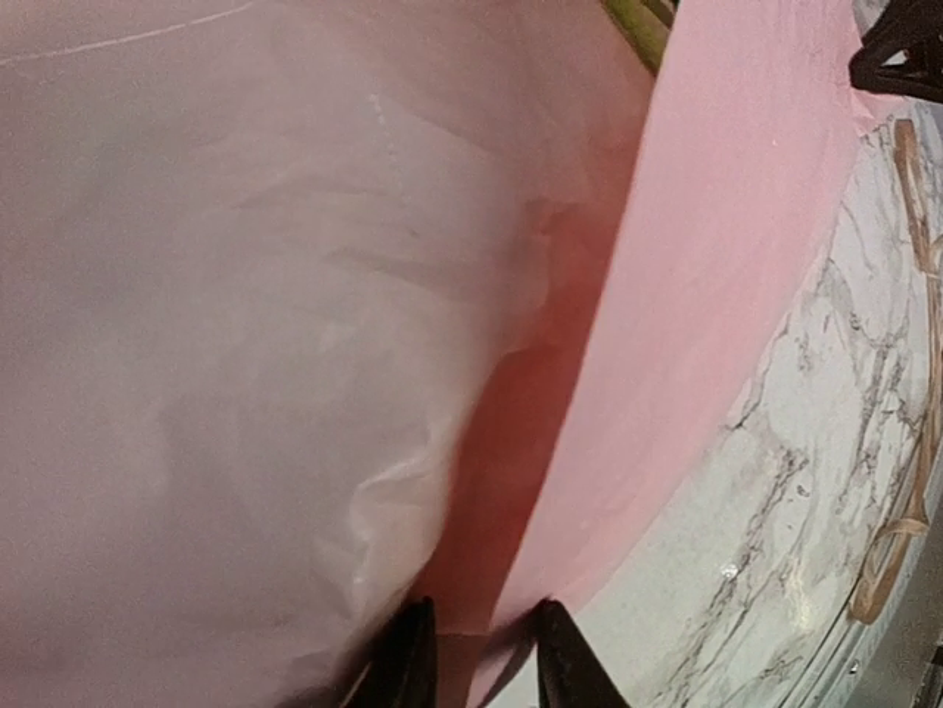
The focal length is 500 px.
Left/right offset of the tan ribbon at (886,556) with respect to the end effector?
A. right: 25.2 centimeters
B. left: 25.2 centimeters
A

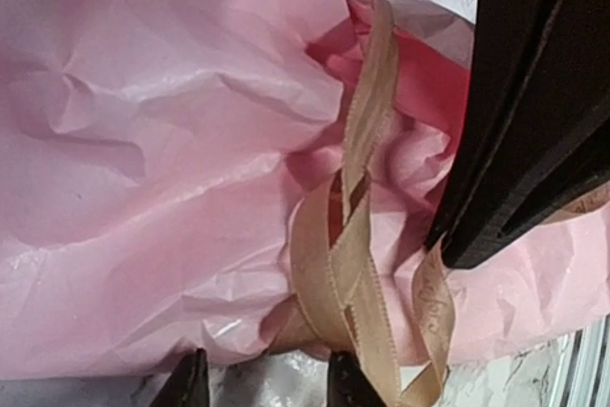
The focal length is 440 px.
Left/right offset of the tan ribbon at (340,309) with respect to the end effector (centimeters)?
right: 1.5 centimeters

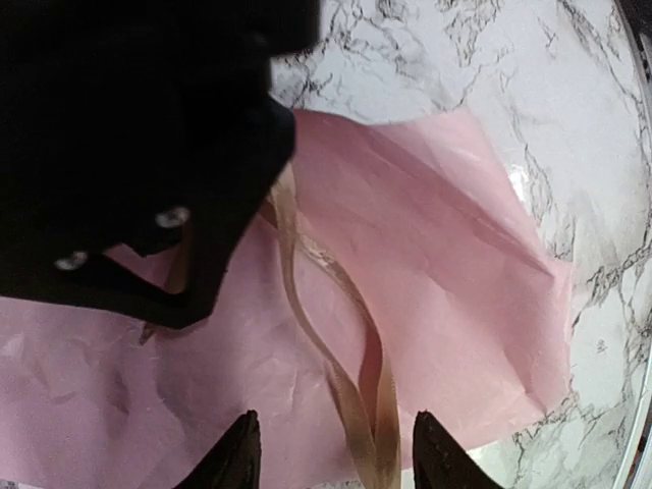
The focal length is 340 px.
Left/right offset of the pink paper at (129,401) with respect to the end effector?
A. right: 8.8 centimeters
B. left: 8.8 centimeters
B

